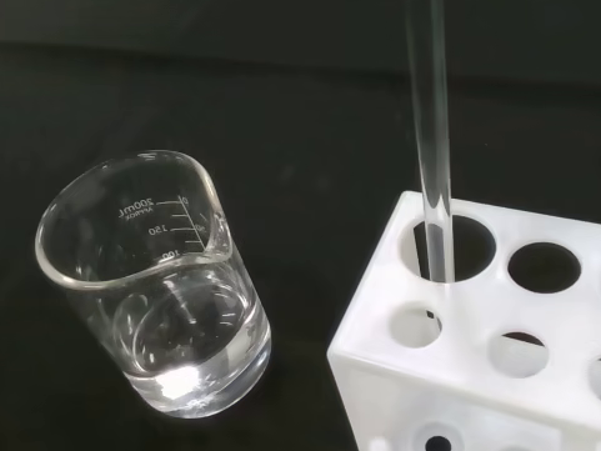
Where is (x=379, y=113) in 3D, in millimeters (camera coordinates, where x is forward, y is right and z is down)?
(437, 45, -65)

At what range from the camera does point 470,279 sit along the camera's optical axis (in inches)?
9.48

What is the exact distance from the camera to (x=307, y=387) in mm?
329

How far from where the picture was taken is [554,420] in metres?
0.21

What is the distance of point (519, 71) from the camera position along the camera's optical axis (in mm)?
434

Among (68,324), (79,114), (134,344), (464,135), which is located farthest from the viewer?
(79,114)

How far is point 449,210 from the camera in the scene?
252 millimetres

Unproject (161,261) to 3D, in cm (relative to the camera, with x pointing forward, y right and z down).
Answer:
(34.0, -6.2, 1.6)

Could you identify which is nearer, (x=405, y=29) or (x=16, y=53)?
(x=405, y=29)

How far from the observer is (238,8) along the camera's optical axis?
54.2 cm

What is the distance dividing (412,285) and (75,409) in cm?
18.1

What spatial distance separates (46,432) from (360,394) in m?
0.16

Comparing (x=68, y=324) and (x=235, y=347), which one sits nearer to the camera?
(x=235, y=347)

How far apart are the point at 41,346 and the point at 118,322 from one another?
10.7 cm

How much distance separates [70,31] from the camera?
1.859 ft

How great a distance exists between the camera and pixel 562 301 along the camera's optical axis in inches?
8.99

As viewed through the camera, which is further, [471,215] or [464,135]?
[464,135]

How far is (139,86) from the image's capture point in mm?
502

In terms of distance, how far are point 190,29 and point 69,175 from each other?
0.484 feet

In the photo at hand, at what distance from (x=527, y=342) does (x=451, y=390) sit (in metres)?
0.03

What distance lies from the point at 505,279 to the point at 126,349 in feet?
0.49

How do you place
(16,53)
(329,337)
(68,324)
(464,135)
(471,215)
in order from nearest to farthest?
(471,215)
(329,337)
(68,324)
(464,135)
(16,53)

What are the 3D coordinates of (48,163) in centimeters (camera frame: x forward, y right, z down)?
(46.8, -15.4, -3.8)
